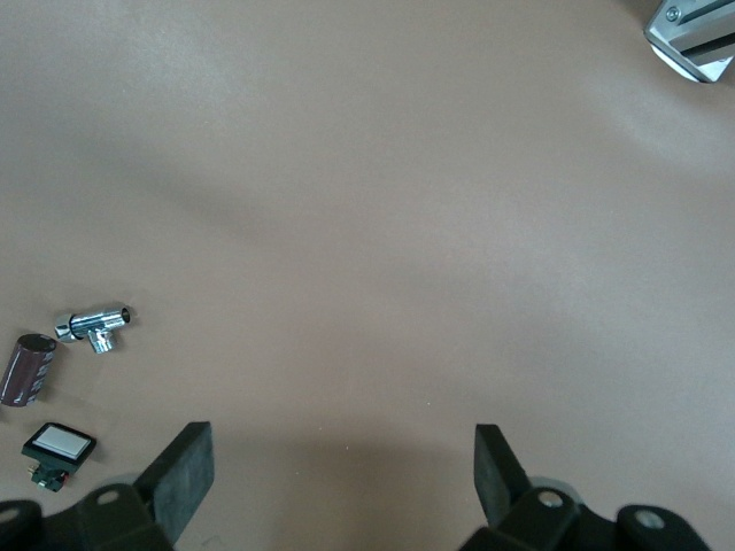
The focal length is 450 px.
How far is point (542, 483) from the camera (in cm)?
48.8
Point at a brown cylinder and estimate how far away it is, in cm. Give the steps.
Location: (21, 383)
Edges: (12, 405), (41, 334)
Size in pixels = √((41 − 12)² + (405 − 334)²) = 77 px
True size ≈ 6.7 cm
Depth = focal length × true size / size in pixels = 450 × 6.7 / 77 = 39.2 cm
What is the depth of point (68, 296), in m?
0.41
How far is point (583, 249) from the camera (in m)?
0.43
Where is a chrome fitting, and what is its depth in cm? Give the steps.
Location: (95, 326)
Edges: (91, 312), (98, 353)
Size in pixels = √((98 − 91)² + (353 − 312)²) = 42 px
True size ≈ 3.8 cm
Depth = focal length × true size / size in pixels = 450 × 3.8 / 42 = 40.7 cm
